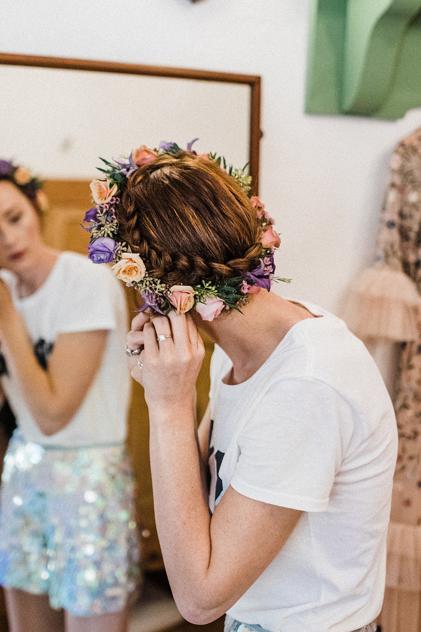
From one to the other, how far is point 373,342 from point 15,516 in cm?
86

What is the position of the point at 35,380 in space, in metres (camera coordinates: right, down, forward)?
(-0.30, 0.11, 1.29)

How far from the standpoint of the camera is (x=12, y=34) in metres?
1.23

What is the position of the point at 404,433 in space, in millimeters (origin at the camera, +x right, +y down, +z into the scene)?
(426, 258, 1663)

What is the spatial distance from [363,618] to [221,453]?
0.29 m

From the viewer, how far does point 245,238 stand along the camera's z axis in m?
0.96

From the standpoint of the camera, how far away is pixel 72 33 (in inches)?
50.6

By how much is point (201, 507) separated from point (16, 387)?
0.47 metres

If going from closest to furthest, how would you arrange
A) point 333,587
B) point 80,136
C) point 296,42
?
1. point 333,587
2. point 80,136
3. point 296,42

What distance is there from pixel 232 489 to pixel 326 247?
0.81 m

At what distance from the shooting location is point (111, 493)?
1366 millimetres

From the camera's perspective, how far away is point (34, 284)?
1269mm

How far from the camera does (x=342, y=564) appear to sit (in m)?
1.01

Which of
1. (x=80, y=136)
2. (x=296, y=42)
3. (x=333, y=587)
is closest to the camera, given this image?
(x=333, y=587)

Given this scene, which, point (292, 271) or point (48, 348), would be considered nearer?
point (48, 348)

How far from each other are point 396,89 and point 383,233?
32 centimetres

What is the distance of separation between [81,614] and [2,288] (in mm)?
604

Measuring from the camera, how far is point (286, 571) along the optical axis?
3.34ft

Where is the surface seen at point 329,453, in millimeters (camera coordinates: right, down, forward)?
(145, 166, 919)

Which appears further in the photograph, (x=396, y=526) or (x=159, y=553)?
(x=396, y=526)

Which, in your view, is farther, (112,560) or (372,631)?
(112,560)

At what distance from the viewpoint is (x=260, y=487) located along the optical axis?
907mm

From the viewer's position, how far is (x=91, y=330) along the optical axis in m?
1.33
